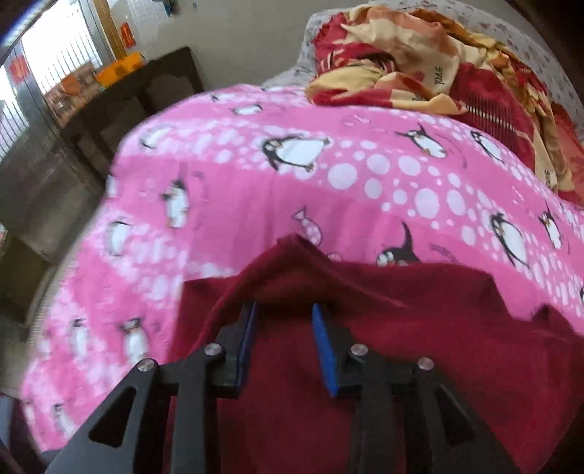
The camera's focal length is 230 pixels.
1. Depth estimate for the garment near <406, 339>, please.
around 9.3 cm
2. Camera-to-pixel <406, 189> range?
around 13.0 cm
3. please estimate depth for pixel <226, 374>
around 6.7 cm
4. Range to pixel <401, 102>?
around 19.2 cm
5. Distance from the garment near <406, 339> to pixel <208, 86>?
around 168.6 cm
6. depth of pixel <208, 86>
around 117.6 cm
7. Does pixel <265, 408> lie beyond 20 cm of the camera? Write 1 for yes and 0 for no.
0
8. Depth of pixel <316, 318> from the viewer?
around 10.2 cm
